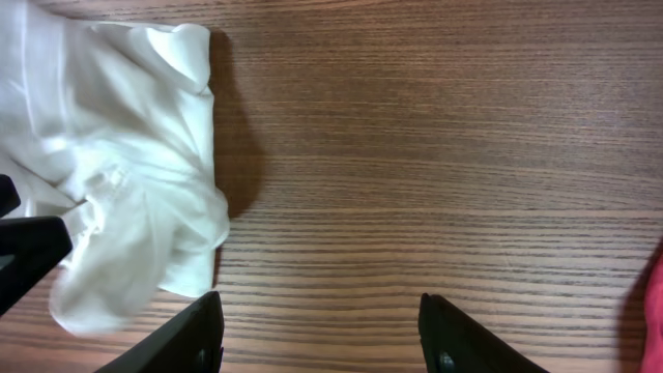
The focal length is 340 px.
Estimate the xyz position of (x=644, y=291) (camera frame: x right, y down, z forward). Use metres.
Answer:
(0.196, 0.066, 0.207)

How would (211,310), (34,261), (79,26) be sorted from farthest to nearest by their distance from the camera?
(79,26)
(34,261)
(211,310)

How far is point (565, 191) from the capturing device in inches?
7.76

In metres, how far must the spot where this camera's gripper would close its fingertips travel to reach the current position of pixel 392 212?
0.13

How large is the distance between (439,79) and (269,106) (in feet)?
0.33

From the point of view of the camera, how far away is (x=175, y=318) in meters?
0.07

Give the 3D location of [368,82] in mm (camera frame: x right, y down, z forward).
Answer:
(23, -60, 194)

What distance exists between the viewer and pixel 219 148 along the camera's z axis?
215mm

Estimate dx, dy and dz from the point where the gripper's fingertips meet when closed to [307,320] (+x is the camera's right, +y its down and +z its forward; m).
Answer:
(-0.015, 0.062, 0.146)

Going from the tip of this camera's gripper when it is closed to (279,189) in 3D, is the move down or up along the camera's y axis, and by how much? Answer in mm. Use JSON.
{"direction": "up", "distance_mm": 33}

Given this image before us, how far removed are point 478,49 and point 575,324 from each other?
0.19m

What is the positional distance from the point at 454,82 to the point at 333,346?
0.20 meters

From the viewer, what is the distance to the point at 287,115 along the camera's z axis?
0.672ft

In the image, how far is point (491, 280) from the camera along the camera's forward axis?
217 mm

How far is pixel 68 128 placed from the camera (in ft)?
0.54

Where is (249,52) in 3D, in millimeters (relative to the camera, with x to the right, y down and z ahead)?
(-47, -79, 198)

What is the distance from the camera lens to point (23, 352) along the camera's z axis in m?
0.28

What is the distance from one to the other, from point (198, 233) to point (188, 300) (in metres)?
0.07

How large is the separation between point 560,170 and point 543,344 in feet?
0.39

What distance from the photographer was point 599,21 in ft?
0.57

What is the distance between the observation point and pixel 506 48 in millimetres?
181

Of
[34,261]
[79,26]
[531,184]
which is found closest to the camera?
[34,261]

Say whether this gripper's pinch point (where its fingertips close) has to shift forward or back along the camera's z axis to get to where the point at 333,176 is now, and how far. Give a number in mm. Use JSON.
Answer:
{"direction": "forward", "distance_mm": 117}

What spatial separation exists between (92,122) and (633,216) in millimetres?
302

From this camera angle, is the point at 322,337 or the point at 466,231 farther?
the point at 322,337

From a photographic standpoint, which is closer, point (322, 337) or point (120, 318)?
point (120, 318)

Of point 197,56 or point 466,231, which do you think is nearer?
point 197,56
